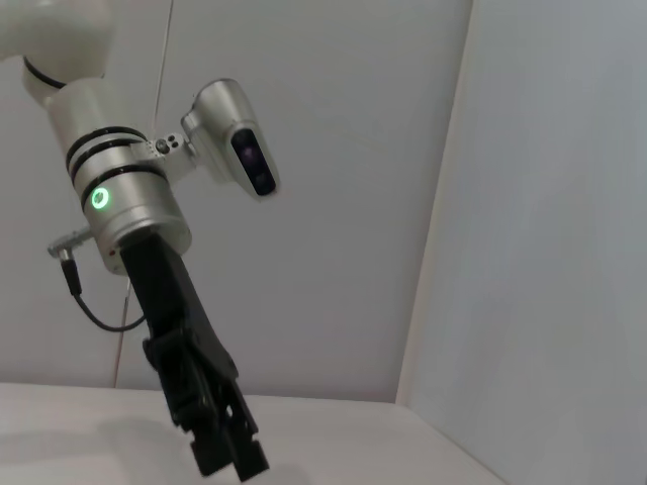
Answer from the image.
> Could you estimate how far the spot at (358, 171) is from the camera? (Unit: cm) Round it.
approximately 81 cm
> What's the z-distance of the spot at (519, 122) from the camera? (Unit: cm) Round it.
approximately 71 cm
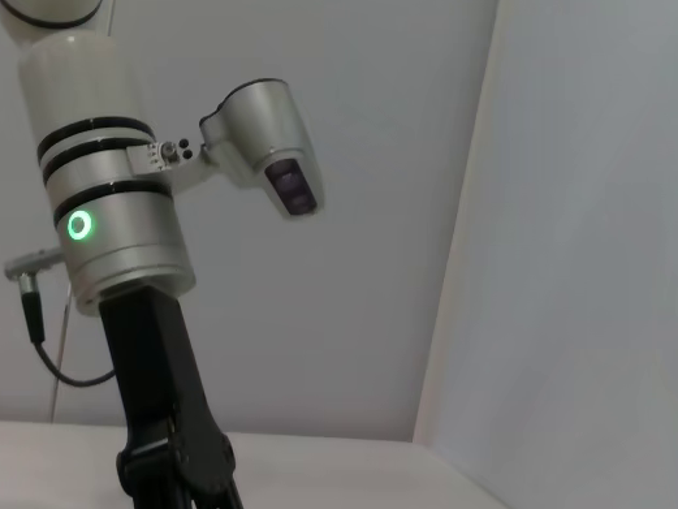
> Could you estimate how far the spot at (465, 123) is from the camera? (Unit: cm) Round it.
approximately 84 cm
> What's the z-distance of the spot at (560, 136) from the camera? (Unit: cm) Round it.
approximately 72 cm
